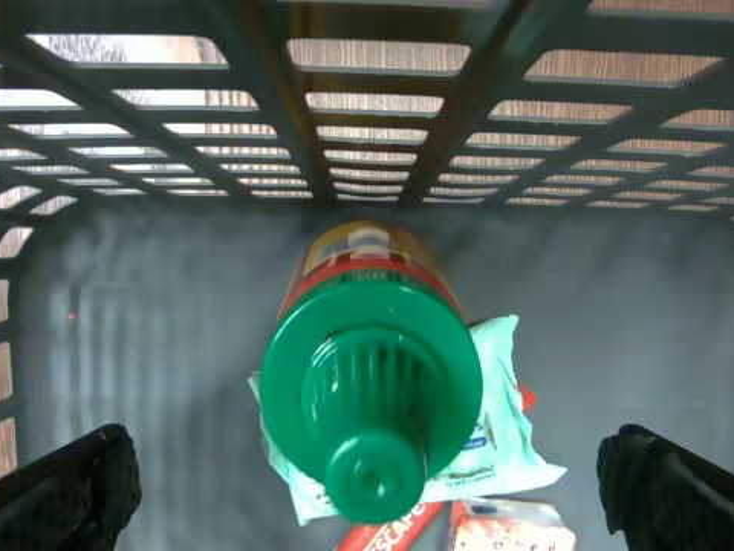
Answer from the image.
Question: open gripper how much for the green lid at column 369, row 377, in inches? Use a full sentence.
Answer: In reality, the green lid at column 369, row 377 is 1.5 in wide.

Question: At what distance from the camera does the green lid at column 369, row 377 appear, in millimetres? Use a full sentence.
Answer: Seen from the camera, the green lid at column 369, row 377 lies at a depth of 77 mm.

